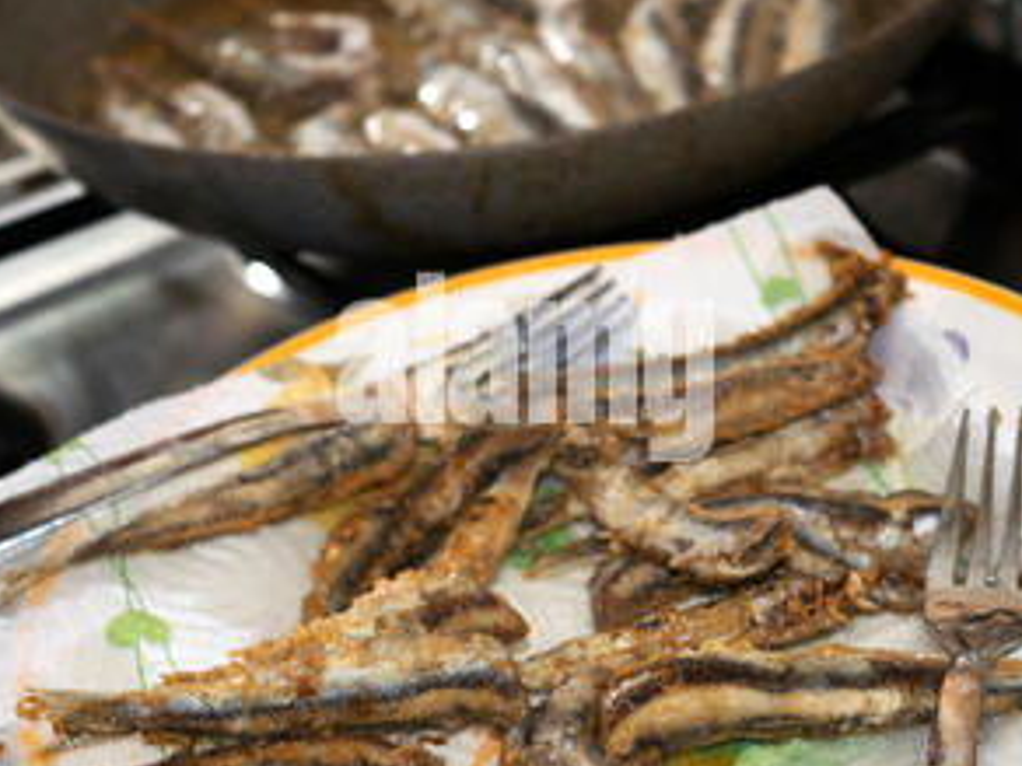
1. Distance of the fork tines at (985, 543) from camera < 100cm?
Yep
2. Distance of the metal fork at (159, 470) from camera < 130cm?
Yep
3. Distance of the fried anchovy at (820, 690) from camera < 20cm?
Nope
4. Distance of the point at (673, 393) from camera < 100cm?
Yep
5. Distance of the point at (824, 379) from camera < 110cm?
Yep
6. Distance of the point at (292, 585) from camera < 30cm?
Nope
